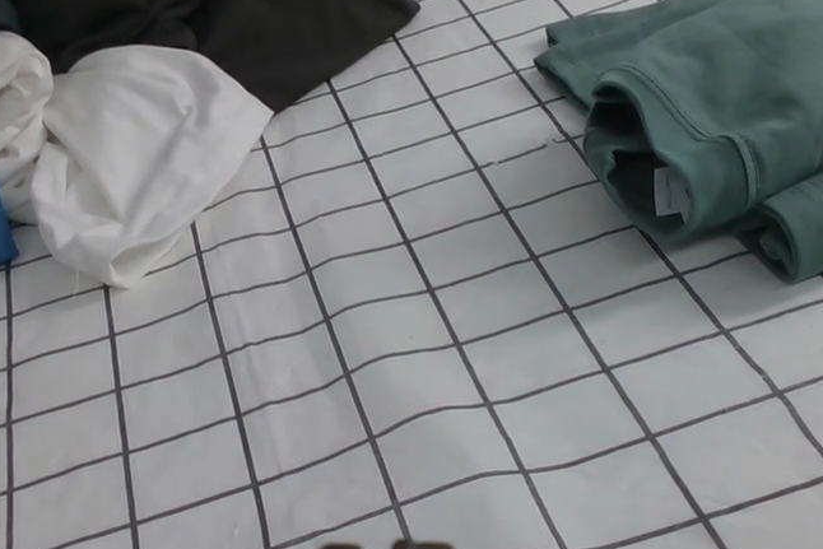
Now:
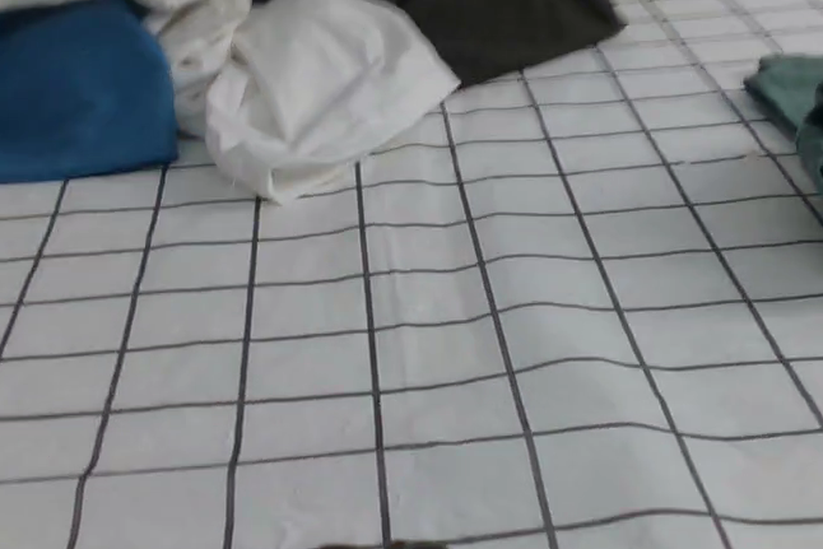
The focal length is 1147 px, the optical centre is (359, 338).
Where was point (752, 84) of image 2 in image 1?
[542, 62]
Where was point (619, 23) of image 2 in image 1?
[413, 9]
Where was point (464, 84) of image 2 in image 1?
[278, 112]
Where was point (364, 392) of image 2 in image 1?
[245, 487]
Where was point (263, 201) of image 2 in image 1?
[110, 289]
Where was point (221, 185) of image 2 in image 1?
[65, 277]
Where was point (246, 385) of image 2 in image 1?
[134, 503]
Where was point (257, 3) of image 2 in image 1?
[60, 75]
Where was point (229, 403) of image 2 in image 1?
[123, 527]
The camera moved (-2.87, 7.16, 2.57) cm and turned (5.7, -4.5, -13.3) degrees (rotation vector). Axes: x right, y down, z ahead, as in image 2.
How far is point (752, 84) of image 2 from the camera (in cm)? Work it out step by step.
Same point in image 1: (542, 62)
Lens distortion: small
Corrected for the turn = (542, 62) rotated by (-5.7, 4.5, 13.3) degrees = (677, 235)
Disparity in y = 235 - 84 = 151 px
Pixels from centre = 235 - 338 = -103 px
Depth = (focal length * move down - pixels from centre * move ahead) / disparity = (1147 * 7.16 - (-103) * 2.57) / 151 = (8212.52 - (-264.71)) / 151 = 8477.23 / 151 = 56.1 cm
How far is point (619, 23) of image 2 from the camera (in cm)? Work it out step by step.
Same point in image 1: (413, 9)
Lens distortion: small
Corrected for the turn = (413, 9) rotated by (-5.7, 4.5, 13.3) degrees = (561, 157)
Disparity in y = 157 - 23 = 134 px
Pixels from centre = 157 - 338 = -181 px
Depth = (focal length * move down - pixels from centre * move ahead) / disparity = (1147 * 7.16 - (-181) * 2.57) / 134 = (8212.52 - (-465.17)) / 134 = 8677.69 / 134 = 64.8 cm
